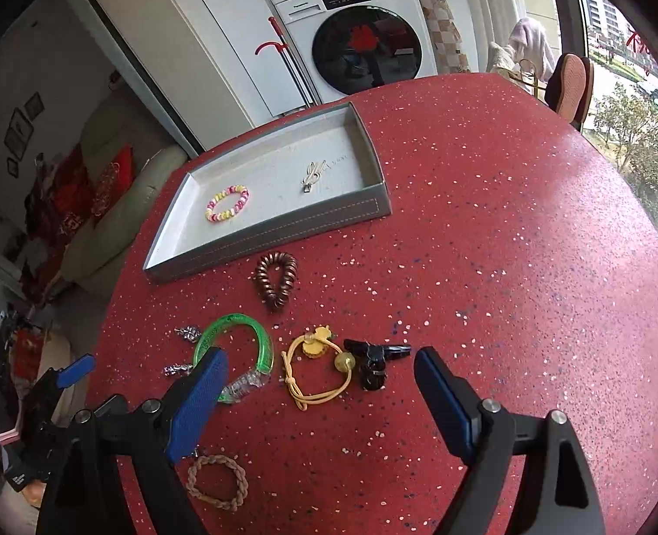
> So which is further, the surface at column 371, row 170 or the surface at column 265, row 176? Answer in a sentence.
It would be the surface at column 265, row 176.
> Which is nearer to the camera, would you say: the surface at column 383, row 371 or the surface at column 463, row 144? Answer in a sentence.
The surface at column 383, row 371 is in front.
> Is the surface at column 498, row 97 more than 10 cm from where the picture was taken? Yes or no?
yes
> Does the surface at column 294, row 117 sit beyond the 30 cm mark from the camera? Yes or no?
yes
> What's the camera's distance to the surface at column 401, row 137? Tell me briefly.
Estimated at 29.7 cm.
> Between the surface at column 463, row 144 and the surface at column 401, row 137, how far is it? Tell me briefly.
Straight line: 7.9 cm.
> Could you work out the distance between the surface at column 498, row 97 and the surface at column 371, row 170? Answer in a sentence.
The distance is about 27.7 cm.
